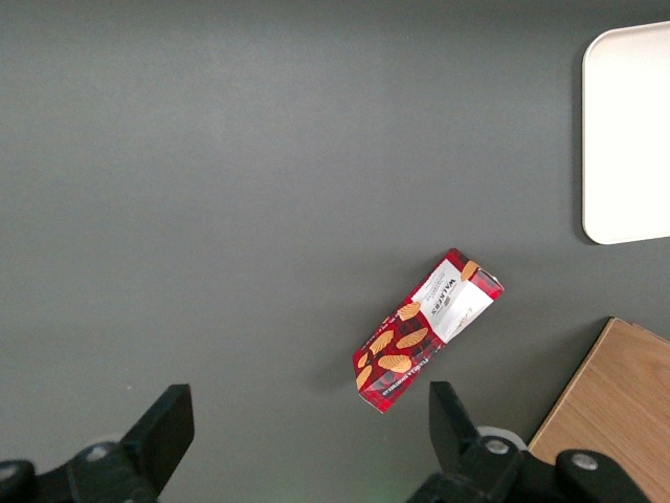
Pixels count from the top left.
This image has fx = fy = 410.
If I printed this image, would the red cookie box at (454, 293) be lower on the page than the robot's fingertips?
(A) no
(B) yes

A

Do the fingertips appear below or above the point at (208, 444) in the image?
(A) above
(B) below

A

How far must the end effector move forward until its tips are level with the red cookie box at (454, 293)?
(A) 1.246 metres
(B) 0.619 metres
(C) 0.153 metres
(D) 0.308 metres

D

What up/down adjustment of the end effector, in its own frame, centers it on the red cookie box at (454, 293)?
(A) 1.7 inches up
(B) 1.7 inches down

B

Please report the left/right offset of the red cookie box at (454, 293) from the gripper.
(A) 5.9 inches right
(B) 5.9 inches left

A

